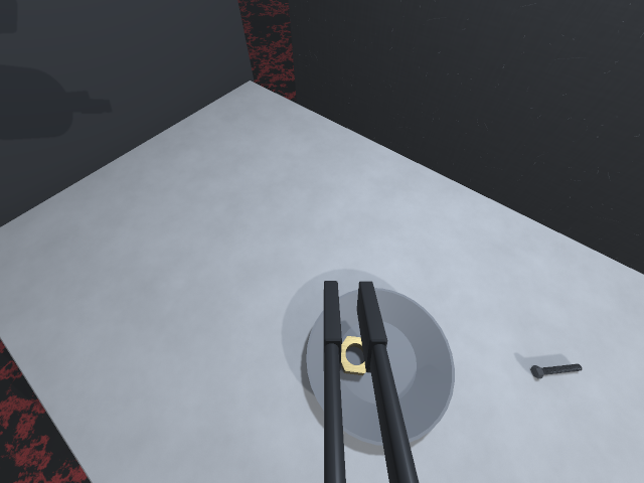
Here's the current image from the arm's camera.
- Compute the lateral displacement of the plate at (410, 363) from the center of the fingertips. In cm, please. A rough figure will do. Reply in plain English.
- Close to 10 cm right.
- How much approach distance remains between the fingertips and the nut at (346, 365)? In cm, please. A rough figure will do. Reply in plain English.
- Looks like 13 cm.
- Estimate the camera's range to the bolt at (553, 369). In cm, please. A rough figure will do. Reply in plain English.
- Looks like 33 cm.
- Question for the scene: gripper goes 8 cm ahead in its facing direction — is the plate at (410, 363) still beyond it? (yes/no)
- yes
- How much does the wrist need to advance for the fingertips to be even with point (500, 477)? In cm, please. A rough figure will do. Reply in plain English.
- It's 5 cm.
